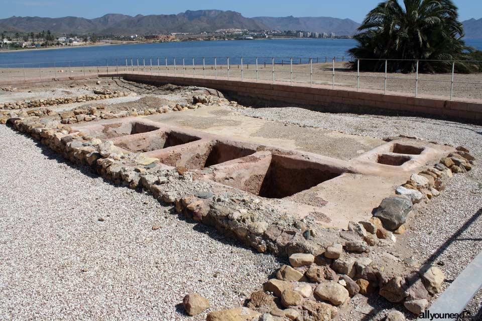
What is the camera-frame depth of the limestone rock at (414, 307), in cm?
374.6
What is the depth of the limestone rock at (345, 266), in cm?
430.1
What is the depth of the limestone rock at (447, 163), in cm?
761.7
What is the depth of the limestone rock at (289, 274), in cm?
423.4
